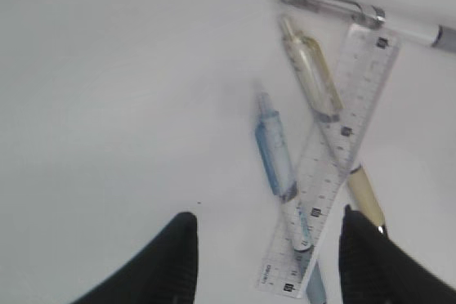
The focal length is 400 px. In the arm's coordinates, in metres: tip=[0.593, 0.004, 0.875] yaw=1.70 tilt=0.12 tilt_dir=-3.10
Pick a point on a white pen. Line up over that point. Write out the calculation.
White pen: pixel (393, 22)
Spot straight below the gripper: (264, 145)
Offset right in the image ≈ 0.067 m
Offset up in the image ≈ 0.066 m
Image right, in the arm's axes = (cos(yaw), sin(yaw)) = (cos(1.70), sin(1.70)) = (-0.129, 0.992)
Image up, in the arm's axes = (-sin(yaw), cos(yaw)) = (-0.992, -0.129)
Move = offset right × image right + offset up × image up = 0.067 × (-0.129, 0.992) + 0.066 × (-0.992, -0.129) = (-0.074, 0.058) m
Goal = tip + move = (0.593, 0.004) + (-0.074, 0.058) = (0.519, 0.062) m
Distance to move = √((-0.074)² + 0.058²) = 0.094 m
Already lined up (within 0.02 m)? 0.094 ≥ 0.02, so no
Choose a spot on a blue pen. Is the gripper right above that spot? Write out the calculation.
Blue pen: pixel (275, 153)
Spot straight below the gripper: (264, 145)
Offset right in the image ≈ 0.006 m
Offset up in the image ≈ -0.005 m
Image right, in the arm's axes = (cos(yaw), sin(yaw)) = (cos(1.70), sin(1.70)) = (-0.129, 0.992)
Image up, in the arm's axes = (-sin(yaw), cos(yaw)) = (-0.992, -0.129)
Move = offset right × image right + offset up × image up = 0.006 × (-0.129, 0.992) + (-0.005) × (-0.992, -0.129) = (0.004, 0.007) m
Goal = tip + move = (0.593, 0.004) + (0.004, 0.007) = (0.597, 0.011) m
Distance to move = √(0.004² + 0.007²) = 0.008 m
Lined up (within 0.02 m)? 0.008 < 0.02, so yes
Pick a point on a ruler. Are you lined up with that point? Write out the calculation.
Ruler: pixel (335, 164)
Spot straight below the gripper: (264, 145)
Offset right in the image ≈ 0.041 m
Offset up in the image ≈ -0.012 m
Image right, in the arm's axes = (cos(yaw), sin(yaw)) = (cos(1.70), sin(1.70)) = (-0.129, 0.992)
Image up, in the arm's axes = (-sin(yaw), cos(yaw)) = (-0.992, -0.129)
Move = offset right × image right + offset up × image up = 0.041 × (-0.129, 0.992) + (-0.012) × (-0.992, -0.129) = (0.007, 0.042) m
Goal = tip + move = (0.593, 0.004) + (0.007, 0.042) = (0.600, 0.046) m
Distance to move = √(0.007² + 0.042²) = 0.043 m
Lined up (within 0.02 m)? 0.043 ≥ 0.02, so no
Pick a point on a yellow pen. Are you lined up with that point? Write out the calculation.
Yellow pen: pixel (313, 74)
Spot straight below the gripper: (264, 145)
Offset right in the image ≈ 0.025 m
Offset up in the image ≈ 0.040 m
Image right, in the arm's axes = (cos(yaw), sin(yaw)) = (cos(1.70), sin(1.70)) = (-0.129, 0.992)
Image up, in the arm's axes = (-sin(yaw), cos(yaw)) = (-0.992, -0.129)
Move = offset right × image right + offset up × image up = 0.025 × (-0.129, 0.992) + 0.040 × (-0.992, -0.129) = (-0.043, 0.020) m
Goal = tip + move = (0.593, 0.004) + (-0.043, 0.020) = (0.550, 0.024) m
Distance to move = √((-0.043)² + 0.020²) = 0.047 m
Lined up (within 0.02 m)? 0.047 ≥ 0.02, so no
